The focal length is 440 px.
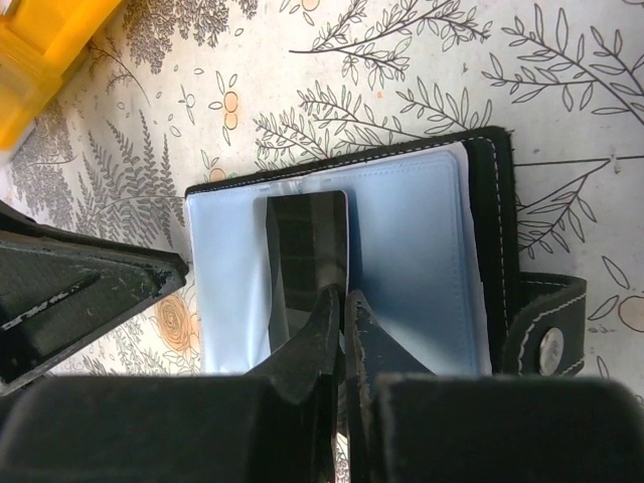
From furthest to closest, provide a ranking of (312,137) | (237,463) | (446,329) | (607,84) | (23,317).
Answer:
(23,317)
(312,137)
(446,329)
(607,84)
(237,463)

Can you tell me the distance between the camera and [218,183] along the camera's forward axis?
203 millimetres

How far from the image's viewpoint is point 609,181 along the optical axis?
0.103 meters

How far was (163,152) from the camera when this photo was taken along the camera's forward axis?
23.9cm

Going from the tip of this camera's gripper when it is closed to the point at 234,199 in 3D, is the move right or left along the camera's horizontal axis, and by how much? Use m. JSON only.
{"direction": "left", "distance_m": 0.043}

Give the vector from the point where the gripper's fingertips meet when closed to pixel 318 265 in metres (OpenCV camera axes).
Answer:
(-0.009, -0.012, 0.003)

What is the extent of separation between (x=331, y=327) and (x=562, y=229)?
0.066 m

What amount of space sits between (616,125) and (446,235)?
0.160 ft

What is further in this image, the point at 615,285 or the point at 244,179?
the point at 244,179

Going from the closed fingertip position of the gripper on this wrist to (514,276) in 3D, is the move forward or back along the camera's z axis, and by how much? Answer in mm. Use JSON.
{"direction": "back", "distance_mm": 34}

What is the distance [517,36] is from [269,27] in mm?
99

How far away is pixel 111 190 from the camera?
288mm

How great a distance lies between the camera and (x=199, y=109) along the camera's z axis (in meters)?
0.211

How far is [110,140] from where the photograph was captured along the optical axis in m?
0.279

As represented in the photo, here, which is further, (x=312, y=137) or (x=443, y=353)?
(x=312, y=137)

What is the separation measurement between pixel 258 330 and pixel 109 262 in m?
0.075

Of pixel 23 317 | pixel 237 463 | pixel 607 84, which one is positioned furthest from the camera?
pixel 23 317

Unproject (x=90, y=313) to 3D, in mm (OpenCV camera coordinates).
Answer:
(-103, 32, 199)

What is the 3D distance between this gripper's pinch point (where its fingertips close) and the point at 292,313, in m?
0.026

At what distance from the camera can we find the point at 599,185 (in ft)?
0.343

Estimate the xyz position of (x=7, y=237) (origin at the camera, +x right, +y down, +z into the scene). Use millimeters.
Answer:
(-130, -1, 186)

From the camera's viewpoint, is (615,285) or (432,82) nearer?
(615,285)

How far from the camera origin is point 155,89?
0.234 m

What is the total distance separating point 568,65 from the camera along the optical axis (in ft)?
0.346

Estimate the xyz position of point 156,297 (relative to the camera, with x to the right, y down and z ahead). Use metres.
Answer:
(-0.077, 0.026, 0.207)

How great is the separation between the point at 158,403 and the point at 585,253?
111 millimetres

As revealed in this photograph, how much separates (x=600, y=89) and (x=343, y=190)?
0.076 metres
